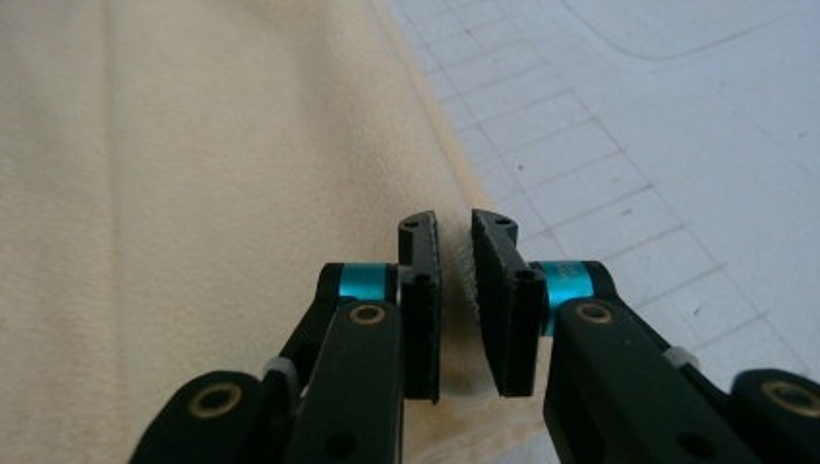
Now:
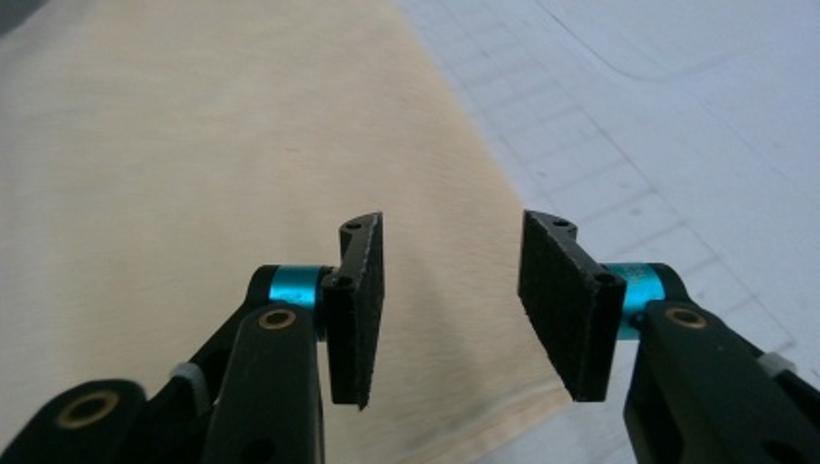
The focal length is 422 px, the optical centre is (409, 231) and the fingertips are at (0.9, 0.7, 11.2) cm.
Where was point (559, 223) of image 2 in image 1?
[501, 221]
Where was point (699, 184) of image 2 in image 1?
[703, 180]
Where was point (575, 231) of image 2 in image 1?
[516, 229]
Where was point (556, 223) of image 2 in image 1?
[497, 221]
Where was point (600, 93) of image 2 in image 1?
[595, 74]
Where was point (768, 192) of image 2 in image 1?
[786, 189]
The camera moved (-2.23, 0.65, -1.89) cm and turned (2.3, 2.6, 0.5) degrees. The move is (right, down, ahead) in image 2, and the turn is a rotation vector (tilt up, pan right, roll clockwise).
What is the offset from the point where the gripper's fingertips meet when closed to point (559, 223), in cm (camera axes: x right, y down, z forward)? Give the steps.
Match in image 1: (501, 221)
Lens distortion: small
Without the rotation = (501, 221) rotated by (-2.3, -2.6, -0.5) degrees = (481, 237)
Disparity in x = 481 − 559 = -78 px
Pixels from centre = 481 − 409 = 72 px
Depth = (focal length × move right − pixels from centre × move ahead) ÷ disparity = (422 × (-2.23) − 72 × (-1.89)) ÷ (-78) = (-941.06 − (-136.08)) ÷ (-78) = -804.98 ÷ (-78) = 10.3 cm
Right of the camera = (x − centre x) × depth ÷ focal length = (559 − 409) × 10.3 ÷ 422 = 3.7 cm
Down from the camera = (y − centre y) × depth ÷ focal length = (223 − 231) × 10.3 ÷ 422 = -0.2 cm
From the fingertips = (right, down, depth) − fingertips = (3.7, -0.2, 10.3) − (0.9, 0.7, 11.2) = (2.8, -0.9, -0.9) cm
Would the fingertips close on that exact spot? maybe
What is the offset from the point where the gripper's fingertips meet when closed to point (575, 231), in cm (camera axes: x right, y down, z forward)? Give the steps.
Match in image 1: (516, 229)
Lens distortion: small
Without the rotation = (516, 229) rotated by (-2.3, -2.6, -0.5) degrees = (496, 245)
Disparity in x = 496 − 575 = -79 px
Pixels from centre = 496 − 409 = 87 px
Depth = (focal length × move right − pixels from centre × move ahead) ÷ disparity = (422 × (-2.23) − 87 × (-1.89)) ÷ (-79) = (-941.06 − (-164.43)) ÷ (-79) = -776.63 ÷ (-79) = 9.8 cm
Right of the camera = (x − centre x) × depth ÷ focal length = (575 − 409) × 9.8 ÷ 422 = 3.9 cm
Down from the camera = (y − centre y) × depth ÷ focal length = (231 − 231) × 9.8 ÷ 422 = 0.0 cm
From the fingertips = (right, down, depth) − fingertips = (3.9, 0.0, 9.8) − (0.9, 0.7, 11.2) = (3.0, -0.7, -1.4) cm
Would the fingertips close on that exact spot? maybe
